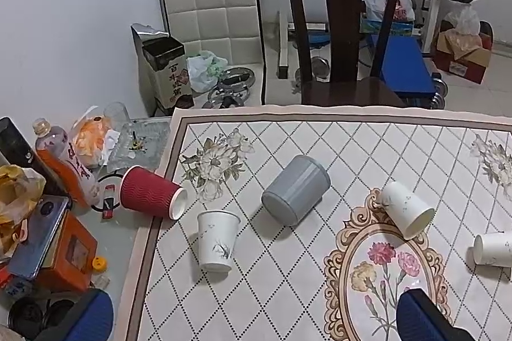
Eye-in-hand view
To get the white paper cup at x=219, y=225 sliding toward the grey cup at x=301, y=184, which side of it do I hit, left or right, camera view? left
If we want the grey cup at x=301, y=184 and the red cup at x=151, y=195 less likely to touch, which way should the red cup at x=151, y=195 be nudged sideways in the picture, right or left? left
